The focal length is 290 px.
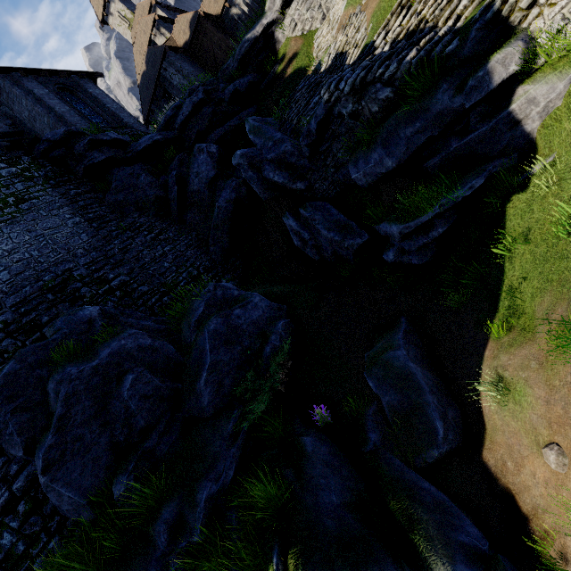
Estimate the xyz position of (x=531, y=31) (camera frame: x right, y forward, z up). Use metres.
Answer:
(4.61, 5.35, 4.76)

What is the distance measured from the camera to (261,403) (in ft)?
22.2

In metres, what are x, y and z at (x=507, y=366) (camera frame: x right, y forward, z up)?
(3.83, 4.94, -1.40)

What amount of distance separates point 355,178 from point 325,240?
2702 millimetres

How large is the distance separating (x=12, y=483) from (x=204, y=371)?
590 cm

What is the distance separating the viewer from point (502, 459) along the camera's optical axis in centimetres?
504

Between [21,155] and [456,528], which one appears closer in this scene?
[456,528]

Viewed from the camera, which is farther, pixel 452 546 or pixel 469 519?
pixel 469 519

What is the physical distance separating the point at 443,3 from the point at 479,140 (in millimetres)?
3978

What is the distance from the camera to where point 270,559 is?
438cm

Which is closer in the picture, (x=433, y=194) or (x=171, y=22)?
(x=433, y=194)

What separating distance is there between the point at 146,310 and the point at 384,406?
10133mm

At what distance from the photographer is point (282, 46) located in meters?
18.7

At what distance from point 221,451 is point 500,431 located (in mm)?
5584

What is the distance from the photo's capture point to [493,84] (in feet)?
17.9

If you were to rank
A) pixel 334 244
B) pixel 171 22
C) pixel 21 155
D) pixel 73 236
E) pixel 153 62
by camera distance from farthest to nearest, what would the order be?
pixel 171 22
pixel 153 62
pixel 21 155
pixel 73 236
pixel 334 244

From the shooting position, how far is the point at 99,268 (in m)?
12.6

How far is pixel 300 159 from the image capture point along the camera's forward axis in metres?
11.7

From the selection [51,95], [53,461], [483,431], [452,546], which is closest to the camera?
[452,546]

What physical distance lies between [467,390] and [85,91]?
27243 millimetres

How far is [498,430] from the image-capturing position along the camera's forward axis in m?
5.11

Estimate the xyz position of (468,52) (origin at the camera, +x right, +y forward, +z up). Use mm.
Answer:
(3800, 5918, 4836)

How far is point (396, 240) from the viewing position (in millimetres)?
8219
